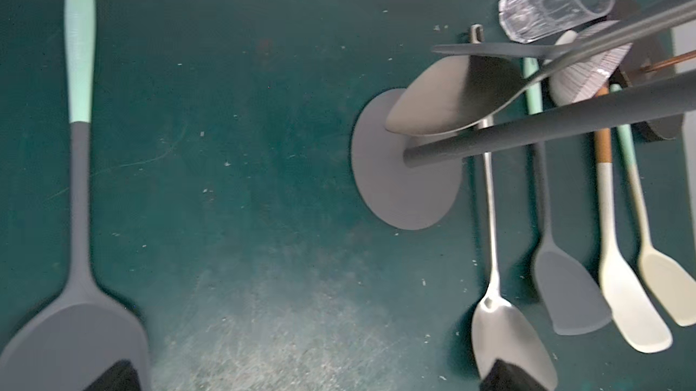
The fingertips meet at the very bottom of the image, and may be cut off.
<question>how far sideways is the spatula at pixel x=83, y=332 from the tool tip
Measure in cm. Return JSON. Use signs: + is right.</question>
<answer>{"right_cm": -16.4}</answer>
